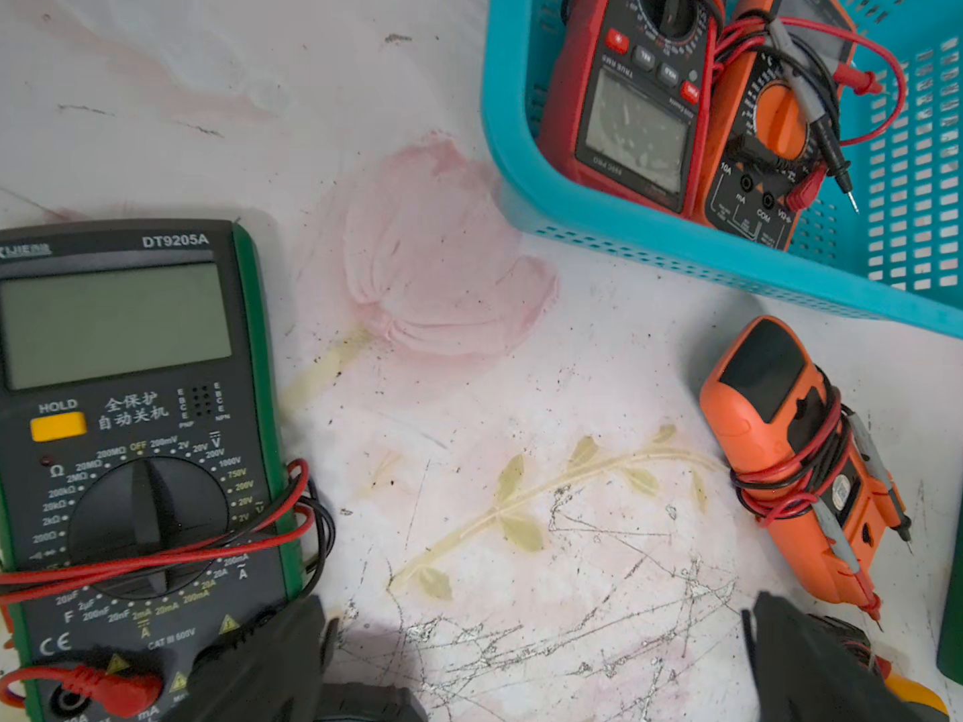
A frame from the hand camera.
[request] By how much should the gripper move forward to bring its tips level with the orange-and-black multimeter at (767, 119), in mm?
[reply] 237 mm
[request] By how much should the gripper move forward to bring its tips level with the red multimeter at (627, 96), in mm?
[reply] 185 mm
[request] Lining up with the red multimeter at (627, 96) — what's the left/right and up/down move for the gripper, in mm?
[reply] right: 42 mm and up: 100 mm
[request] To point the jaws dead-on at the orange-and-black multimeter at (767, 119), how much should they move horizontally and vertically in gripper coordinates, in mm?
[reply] right: 134 mm and up: 92 mm
